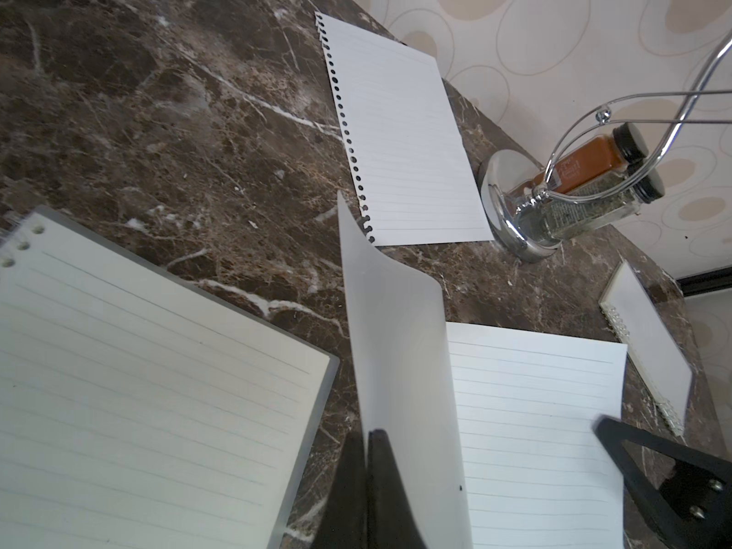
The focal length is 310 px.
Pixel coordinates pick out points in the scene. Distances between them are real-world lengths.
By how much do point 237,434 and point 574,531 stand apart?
0.278 metres

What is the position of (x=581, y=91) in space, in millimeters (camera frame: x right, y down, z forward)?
(308, -246, 442)

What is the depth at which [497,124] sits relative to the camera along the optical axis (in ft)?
1.638

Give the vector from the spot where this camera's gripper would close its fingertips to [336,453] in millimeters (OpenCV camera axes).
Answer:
(-19, 61, 109)

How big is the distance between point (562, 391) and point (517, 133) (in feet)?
1.322

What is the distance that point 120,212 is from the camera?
183 mm

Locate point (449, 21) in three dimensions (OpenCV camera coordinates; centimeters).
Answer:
(10.9, -31.1, 40.4)

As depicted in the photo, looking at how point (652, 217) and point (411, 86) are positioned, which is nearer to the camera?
point (411, 86)

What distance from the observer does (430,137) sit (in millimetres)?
362

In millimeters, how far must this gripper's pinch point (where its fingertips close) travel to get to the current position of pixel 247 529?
123

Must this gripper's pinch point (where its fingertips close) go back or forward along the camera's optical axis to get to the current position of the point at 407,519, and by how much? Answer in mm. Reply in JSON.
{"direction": "back", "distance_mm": 32}

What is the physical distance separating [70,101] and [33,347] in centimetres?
14.1

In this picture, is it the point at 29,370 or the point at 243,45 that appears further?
the point at 243,45

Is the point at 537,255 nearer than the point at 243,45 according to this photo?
No

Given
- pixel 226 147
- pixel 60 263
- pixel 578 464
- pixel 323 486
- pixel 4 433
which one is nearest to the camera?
pixel 4 433

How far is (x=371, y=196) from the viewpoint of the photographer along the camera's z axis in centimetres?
28.8

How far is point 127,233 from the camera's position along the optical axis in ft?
0.599

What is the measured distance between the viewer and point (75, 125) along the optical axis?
18.5 centimetres

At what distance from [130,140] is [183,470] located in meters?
0.190

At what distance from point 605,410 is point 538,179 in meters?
0.261

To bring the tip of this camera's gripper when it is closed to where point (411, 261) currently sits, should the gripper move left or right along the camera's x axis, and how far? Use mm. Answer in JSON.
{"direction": "right", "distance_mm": 43}

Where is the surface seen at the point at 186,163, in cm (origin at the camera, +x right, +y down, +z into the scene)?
(-12.4, -7.2, 21.1)

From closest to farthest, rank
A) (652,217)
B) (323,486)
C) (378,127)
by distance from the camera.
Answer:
(323,486), (378,127), (652,217)

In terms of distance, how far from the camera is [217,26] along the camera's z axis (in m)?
0.259

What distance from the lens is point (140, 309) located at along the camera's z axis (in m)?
0.171

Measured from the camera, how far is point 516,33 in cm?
40.2

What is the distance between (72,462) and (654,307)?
75.1cm
